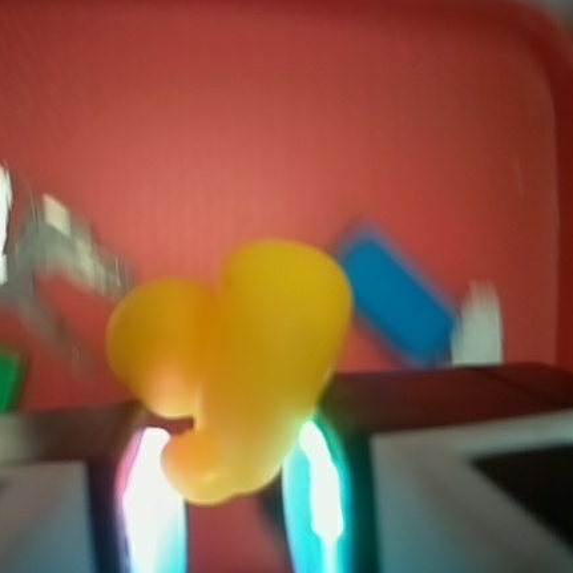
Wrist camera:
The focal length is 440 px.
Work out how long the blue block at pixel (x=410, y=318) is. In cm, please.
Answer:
7.2 centimeters
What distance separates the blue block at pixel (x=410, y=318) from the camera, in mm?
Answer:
205 millimeters
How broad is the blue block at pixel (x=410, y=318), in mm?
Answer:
34 millimeters
